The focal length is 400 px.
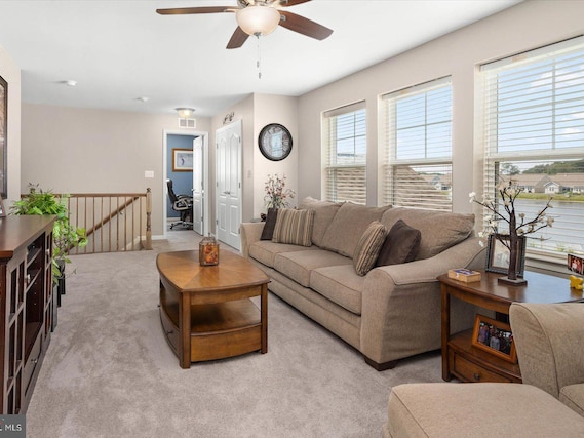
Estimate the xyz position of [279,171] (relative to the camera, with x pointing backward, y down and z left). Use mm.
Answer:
(-5861, -699, 184)

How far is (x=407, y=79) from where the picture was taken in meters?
3.93

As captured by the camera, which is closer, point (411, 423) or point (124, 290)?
point (411, 423)

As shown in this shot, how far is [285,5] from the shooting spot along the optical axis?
2443mm

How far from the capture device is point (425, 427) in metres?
1.04

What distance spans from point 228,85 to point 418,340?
4.15 m

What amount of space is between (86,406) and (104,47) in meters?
3.29

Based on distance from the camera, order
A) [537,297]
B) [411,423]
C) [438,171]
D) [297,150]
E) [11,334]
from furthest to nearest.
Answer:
1. [297,150]
2. [438,171]
3. [537,297]
4. [11,334]
5. [411,423]

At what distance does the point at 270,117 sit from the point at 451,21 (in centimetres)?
304

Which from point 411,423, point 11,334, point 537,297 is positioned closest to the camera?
point 411,423

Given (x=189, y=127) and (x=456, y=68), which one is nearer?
(x=456, y=68)

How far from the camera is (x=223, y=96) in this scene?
235 inches

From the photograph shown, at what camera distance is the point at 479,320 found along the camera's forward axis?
84.3 inches

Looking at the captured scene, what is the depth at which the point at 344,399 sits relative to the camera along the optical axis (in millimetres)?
2028

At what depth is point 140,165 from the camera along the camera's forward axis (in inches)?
289

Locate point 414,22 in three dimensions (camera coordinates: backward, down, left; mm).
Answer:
(-3222, -1590, -984)

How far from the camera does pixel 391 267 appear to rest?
236 centimetres

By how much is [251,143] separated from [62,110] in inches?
141

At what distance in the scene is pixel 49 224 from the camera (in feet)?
8.13

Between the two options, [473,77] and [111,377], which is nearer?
[111,377]

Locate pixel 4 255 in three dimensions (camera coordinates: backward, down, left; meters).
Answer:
(-1.34, 0.13, 0.98)

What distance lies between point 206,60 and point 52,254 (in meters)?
2.50

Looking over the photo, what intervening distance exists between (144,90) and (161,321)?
3833 mm
